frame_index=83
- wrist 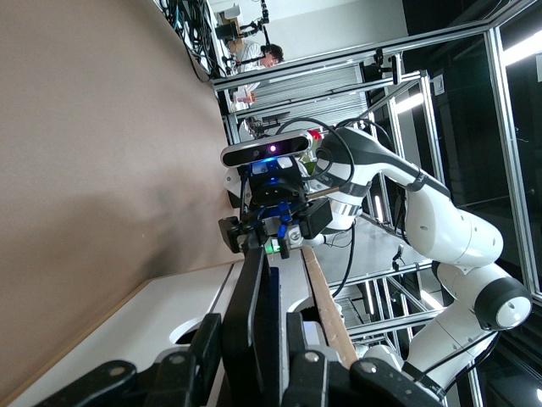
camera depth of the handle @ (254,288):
7.1 inches
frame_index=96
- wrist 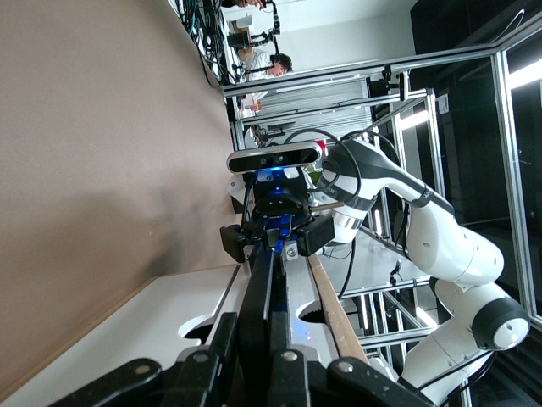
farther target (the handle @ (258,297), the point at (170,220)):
The point at (170,220)
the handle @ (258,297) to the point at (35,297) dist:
6.9 inches
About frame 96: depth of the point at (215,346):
5.0 inches
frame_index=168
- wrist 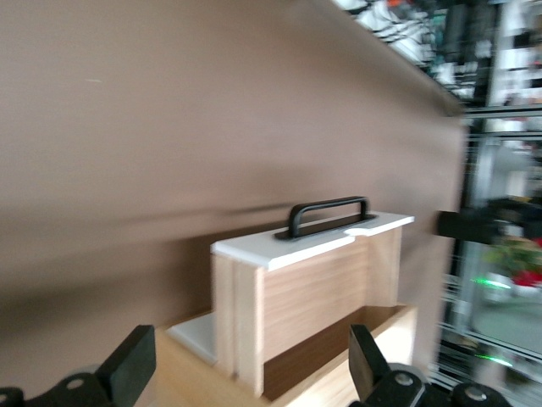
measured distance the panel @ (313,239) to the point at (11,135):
12.1 inches
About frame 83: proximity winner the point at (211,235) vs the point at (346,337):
The point at (346,337)
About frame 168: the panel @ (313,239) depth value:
14.9 inches
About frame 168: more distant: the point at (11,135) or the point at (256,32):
The point at (256,32)
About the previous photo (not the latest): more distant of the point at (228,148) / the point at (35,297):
The point at (228,148)
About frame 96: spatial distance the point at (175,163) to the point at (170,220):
4.7 inches
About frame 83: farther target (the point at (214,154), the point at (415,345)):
The point at (214,154)
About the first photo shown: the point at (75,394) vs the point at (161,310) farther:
The point at (161,310)
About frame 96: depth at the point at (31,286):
8.9 inches
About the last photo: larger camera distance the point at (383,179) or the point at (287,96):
The point at (383,179)
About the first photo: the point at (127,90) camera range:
18.9 inches
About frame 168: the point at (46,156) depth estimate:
12.2 inches
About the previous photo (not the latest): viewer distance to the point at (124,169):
15.4 inches
